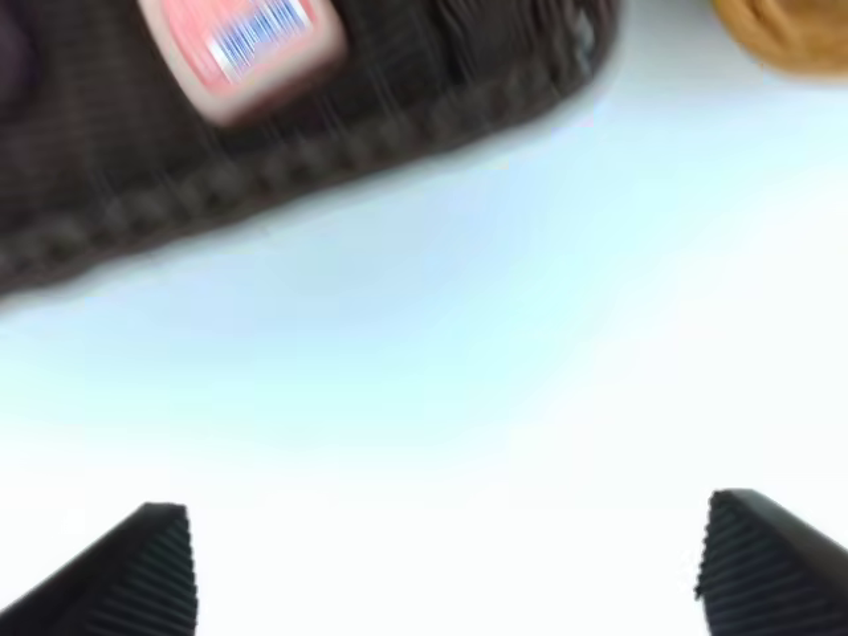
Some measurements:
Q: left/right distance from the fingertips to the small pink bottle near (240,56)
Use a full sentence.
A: The side-to-side move that centers the gripper on the small pink bottle near (240,56) is 6.0 centimetres to the left.
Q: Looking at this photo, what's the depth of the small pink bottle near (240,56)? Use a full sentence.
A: In camera coordinates, the small pink bottle near (240,56) has a depth of 24.6 centimetres.
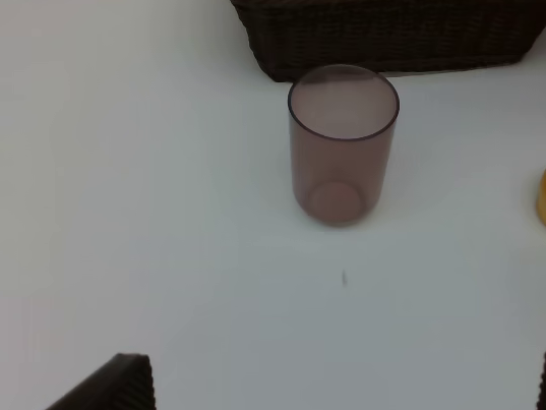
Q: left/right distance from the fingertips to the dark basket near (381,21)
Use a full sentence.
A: The side-to-side move that centers the gripper on the dark basket near (381,21) is 3.9 centimetres to the right.
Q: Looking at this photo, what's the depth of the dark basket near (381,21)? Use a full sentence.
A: In camera coordinates, the dark basket near (381,21) has a depth of 47.5 centimetres.
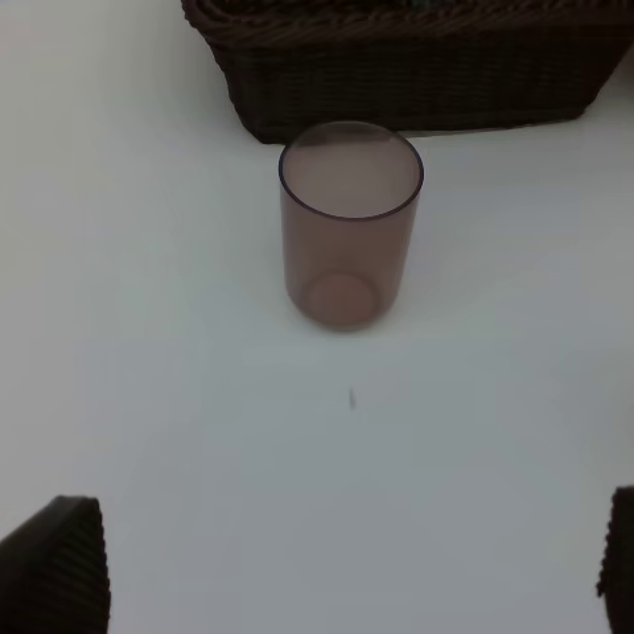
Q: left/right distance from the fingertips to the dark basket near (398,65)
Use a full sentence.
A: The side-to-side move that centers the gripper on the dark basket near (398,65) is 3.7 centimetres to the right.
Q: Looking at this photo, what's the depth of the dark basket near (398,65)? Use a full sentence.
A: In camera coordinates, the dark basket near (398,65) has a depth of 47.4 centimetres.
